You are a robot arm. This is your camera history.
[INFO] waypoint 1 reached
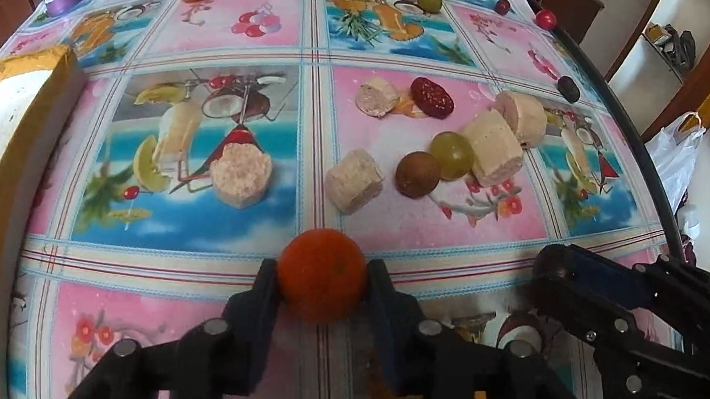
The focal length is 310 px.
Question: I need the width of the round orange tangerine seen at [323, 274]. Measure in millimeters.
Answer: Approximately 32 mm

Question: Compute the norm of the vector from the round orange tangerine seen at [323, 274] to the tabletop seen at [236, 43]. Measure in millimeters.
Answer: Approximately 182 mm

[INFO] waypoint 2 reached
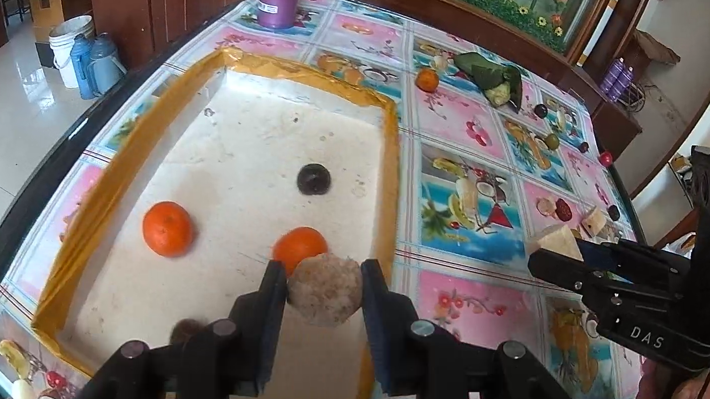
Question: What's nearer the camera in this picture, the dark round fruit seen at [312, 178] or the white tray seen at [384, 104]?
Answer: The dark round fruit

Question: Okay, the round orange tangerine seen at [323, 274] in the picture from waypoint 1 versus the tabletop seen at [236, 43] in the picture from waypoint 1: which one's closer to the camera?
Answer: The round orange tangerine

